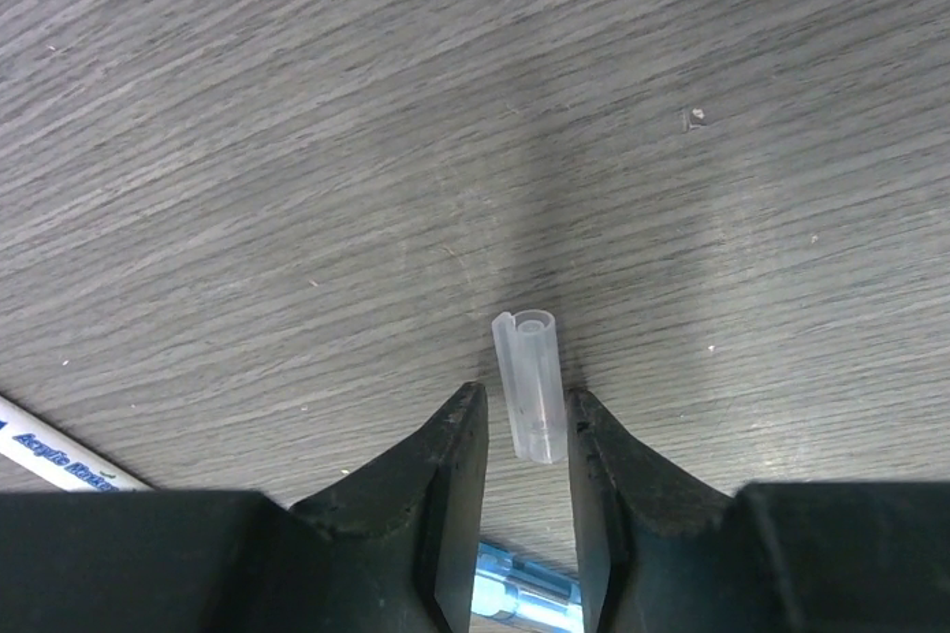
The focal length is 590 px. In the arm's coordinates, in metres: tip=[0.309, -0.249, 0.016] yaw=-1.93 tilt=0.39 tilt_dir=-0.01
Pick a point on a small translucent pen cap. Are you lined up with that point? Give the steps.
Small translucent pen cap: at (526, 328)
Spot straight below the gripper: (527, 395)
Offset right in the image ≈ 0.000 m
Offset up in the image ≈ 0.019 m
Image right, in the arm's axes = (cos(yaw), sin(yaw)) = (cos(-1.93), sin(-1.93)) = (-0.352, -0.936)
Image up, in the arm's axes = (-sin(yaw), cos(yaw)) = (0.936, -0.352)
Move = offset right × image right + offset up × image up = 0.000 × (-0.352, -0.936) + 0.019 × (0.936, -0.352) = (0.018, -0.007) m
Goal = tip + move = (0.309, -0.249) + (0.018, -0.007) = (0.327, -0.256) m
Length of the move = √(0.018² + (-0.007)²) = 0.019 m
Lined up (within 0.02 m)? 0.019 < 0.02, so yes
